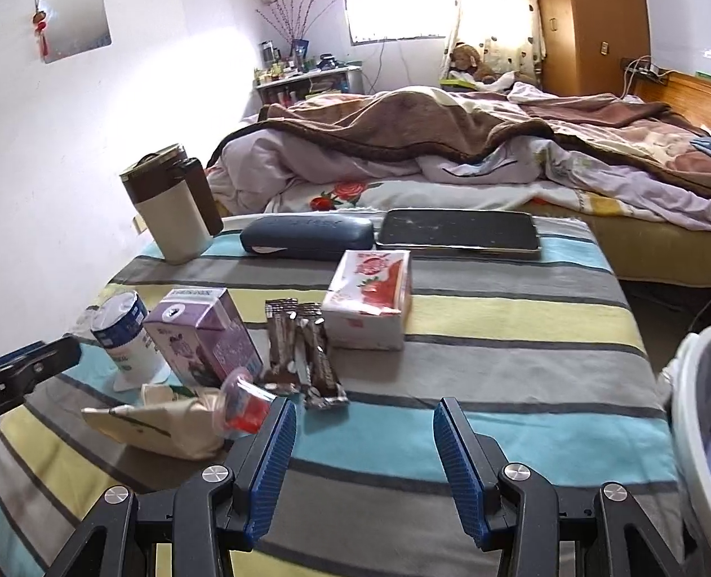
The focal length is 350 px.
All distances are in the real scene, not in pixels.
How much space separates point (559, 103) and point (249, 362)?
5.536 ft

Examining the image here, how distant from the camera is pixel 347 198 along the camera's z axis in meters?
0.754

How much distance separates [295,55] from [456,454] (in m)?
3.000

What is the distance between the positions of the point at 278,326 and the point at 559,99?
5.516 feet

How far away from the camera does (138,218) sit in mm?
1367

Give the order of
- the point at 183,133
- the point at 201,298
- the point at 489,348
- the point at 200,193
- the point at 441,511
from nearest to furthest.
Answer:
1. the point at 441,511
2. the point at 201,298
3. the point at 489,348
4. the point at 200,193
5. the point at 183,133

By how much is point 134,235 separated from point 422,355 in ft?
5.193

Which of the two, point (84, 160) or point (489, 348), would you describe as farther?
point (84, 160)

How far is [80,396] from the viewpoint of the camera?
0.759ft

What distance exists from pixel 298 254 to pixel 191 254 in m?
0.152

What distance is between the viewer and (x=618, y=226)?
58.9 cm

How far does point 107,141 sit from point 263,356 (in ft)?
4.985

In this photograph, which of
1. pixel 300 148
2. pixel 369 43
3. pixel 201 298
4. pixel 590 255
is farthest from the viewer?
pixel 369 43

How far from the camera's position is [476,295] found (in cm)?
25.7

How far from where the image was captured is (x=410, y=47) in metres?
2.210

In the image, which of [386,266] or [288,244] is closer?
[386,266]

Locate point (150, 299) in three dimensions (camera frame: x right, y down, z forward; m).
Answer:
(-0.225, 0.007, 0.335)

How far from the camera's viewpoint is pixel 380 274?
0.242 m

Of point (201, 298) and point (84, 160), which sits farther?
point (84, 160)

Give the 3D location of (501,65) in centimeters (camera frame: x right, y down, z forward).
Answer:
(109.0, -173.3, 208.4)

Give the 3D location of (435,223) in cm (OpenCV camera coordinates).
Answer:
(8.0, -6.6, 34.1)

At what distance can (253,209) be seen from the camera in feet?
2.507

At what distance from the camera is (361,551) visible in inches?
5.02
